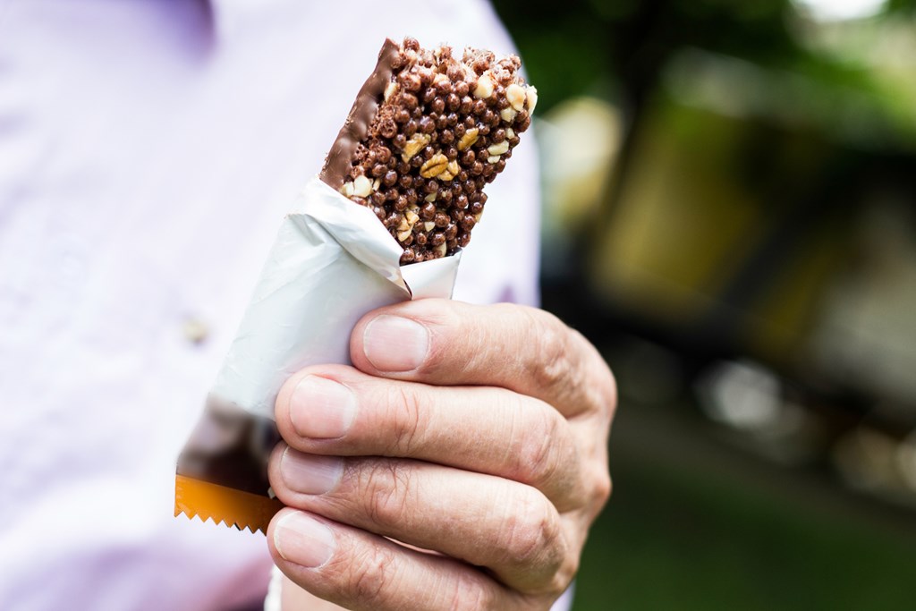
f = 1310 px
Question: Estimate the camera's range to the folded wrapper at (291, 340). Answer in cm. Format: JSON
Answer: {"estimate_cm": 29.4}

